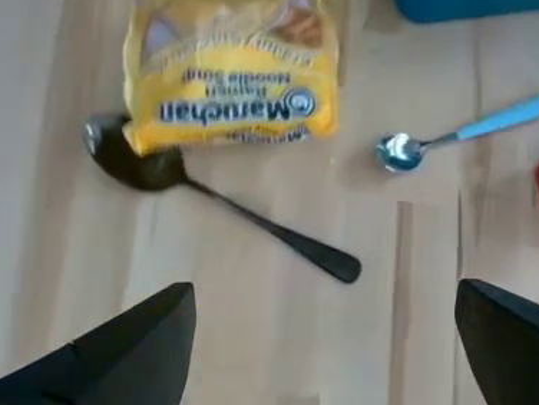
Input: Quick one: in the image, is the blue-handled spoon at pixel 400,150 right of the snack bag at pixel 231,62 or left of it?
Output: right
Input: Taking the blue-handled spoon at pixel 400,150 as the reference point, is the dark-handled spoon at pixel 152,173 to the right or to the left in the picture?
Output: left
Input: Relative to the photo, should the dark-handled spoon at pixel 152,173 be pushed down or up so it arrives at the snack bag at pixel 231,62?
Output: up
